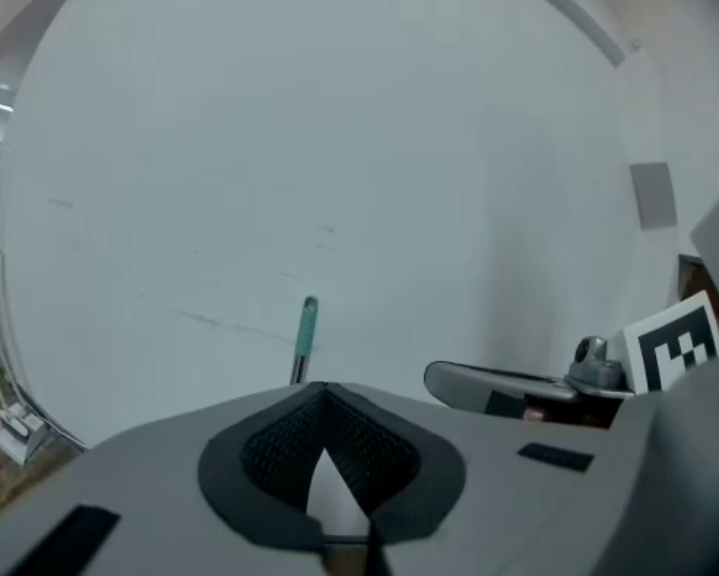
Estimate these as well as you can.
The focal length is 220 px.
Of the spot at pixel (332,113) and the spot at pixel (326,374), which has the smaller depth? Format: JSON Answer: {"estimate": "spot at pixel (332,113)"}
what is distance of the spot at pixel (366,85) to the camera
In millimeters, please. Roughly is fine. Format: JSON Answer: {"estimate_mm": 282}
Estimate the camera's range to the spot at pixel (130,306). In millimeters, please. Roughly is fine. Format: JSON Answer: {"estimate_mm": 286}
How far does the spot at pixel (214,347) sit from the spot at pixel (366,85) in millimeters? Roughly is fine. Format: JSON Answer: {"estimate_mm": 521}
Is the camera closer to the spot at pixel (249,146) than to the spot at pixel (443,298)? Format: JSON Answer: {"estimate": true}
